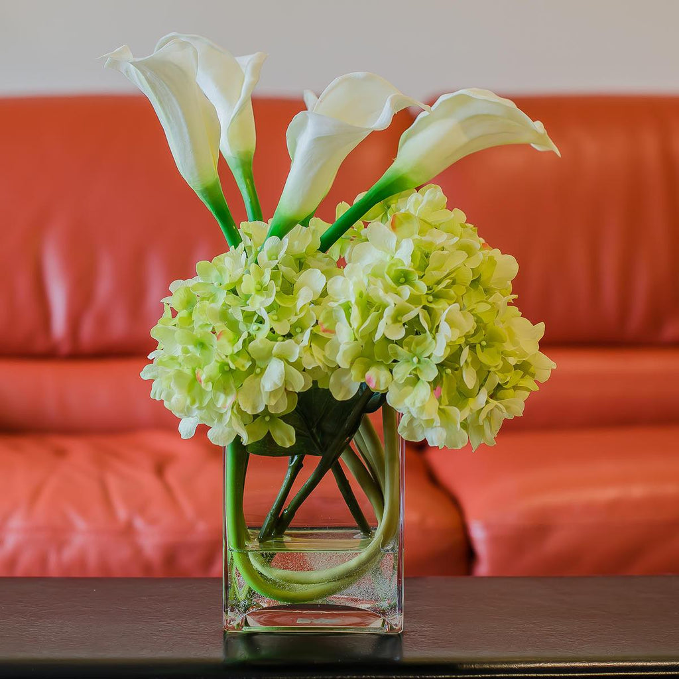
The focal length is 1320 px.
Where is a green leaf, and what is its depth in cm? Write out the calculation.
Pixel: (317, 423)
Edge pixels: (252, 454), (382, 394)
Apparent size = √((382 - 252)² + (454 - 394)²) = 143 px
Real size ≈ 10.0 cm
Distance from the camera = focal length · real size / apparent size = 1320 · 10.0 / 143 = 92.3 cm
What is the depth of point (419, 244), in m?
0.878
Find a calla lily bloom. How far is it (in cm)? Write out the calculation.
Pixel: (447, 144)
Edge pixels: (320, 241), (516, 106)
Apparent size = √((516 - 320)² + (241 - 106)²) = 238 px
Real size ≈ 16.4 cm
Distance from the camera = focal length · real size / apparent size = 1320 · 16.4 / 238 = 91.0 cm
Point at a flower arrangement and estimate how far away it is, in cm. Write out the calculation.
Pixel: (333, 294)
Edge pixels: (260, 54), (370, 563)
Apparent size = √((370 - 260)² + (563 - 54)²) = 521 px
Real size ≈ 35.7 cm
Distance from the camera = focal length · real size / apparent size = 1320 · 35.7 / 521 = 90.4 cm
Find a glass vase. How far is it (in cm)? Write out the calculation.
Pixel: (317, 528)
Edge pixels: (284, 630), (364, 400)
Apparent size = √((364 - 284)² + (630 - 400)²) = 244 px
Real size ≈ 17.4 cm
Distance from the camera = focal length · real size / apparent size = 1320 · 17.4 / 244 = 94.1 cm
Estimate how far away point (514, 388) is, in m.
0.919
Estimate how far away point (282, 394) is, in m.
0.878
